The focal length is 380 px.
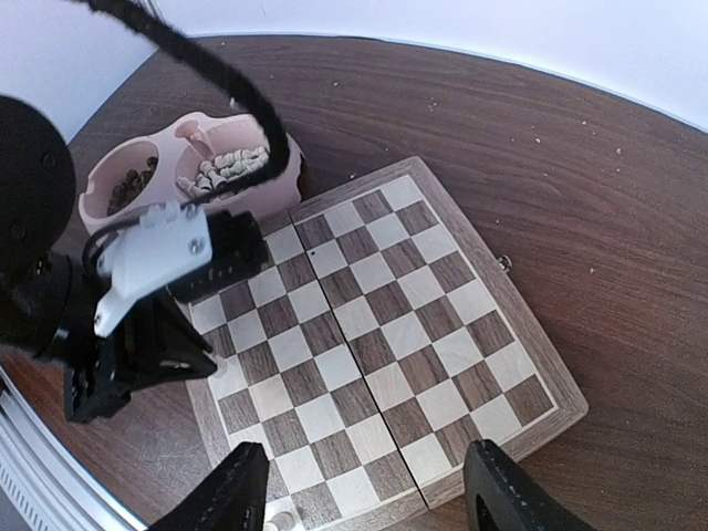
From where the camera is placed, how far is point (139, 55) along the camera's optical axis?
26.63 inches

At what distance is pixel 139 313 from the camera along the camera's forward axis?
0.580ft

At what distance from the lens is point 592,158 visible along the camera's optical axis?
37.6 centimetres

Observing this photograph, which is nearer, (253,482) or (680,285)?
(253,482)

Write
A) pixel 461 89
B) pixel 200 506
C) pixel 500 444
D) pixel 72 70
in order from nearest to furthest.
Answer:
pixel 200 506 → pixel 500 444 → pixel 461 89 → pixel 72 70

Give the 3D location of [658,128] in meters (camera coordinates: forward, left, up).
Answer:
(0.390, -0.422, 0.188)

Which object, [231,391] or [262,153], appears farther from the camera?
[262,153]

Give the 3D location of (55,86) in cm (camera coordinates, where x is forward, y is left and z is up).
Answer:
(51.6, 60.0, 34.6)

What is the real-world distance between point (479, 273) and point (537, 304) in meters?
0.064

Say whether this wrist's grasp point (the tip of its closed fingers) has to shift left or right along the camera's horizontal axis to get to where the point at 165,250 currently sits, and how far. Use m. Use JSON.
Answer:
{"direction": "left", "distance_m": 0.091}

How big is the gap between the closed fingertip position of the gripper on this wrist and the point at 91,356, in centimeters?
15.2

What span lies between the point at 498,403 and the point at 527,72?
1.498 ft

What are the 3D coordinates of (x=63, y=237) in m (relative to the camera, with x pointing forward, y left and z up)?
(0.428, 0.430, 0.036)

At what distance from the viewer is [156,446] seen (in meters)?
0.286

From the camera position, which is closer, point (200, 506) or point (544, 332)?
point (200, 506)

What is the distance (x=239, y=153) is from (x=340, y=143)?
0.118 metres

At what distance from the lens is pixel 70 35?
49.6 cm

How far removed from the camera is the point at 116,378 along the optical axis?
0.142 m

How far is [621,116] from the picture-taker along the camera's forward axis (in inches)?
15.97

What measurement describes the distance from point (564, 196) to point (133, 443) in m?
0.505

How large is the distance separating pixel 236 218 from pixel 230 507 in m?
0.131

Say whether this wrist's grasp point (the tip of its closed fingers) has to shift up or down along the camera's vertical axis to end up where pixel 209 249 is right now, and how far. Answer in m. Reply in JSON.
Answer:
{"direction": "up", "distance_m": 0.060}

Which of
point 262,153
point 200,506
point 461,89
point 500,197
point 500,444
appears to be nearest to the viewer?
point 200,506

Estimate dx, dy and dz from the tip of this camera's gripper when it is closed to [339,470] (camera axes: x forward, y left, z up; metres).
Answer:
(0.151, 0.017, -0.096)

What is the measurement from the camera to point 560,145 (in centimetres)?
38.9

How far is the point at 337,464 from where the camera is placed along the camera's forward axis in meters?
0.246

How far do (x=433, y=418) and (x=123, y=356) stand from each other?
8.12 inches
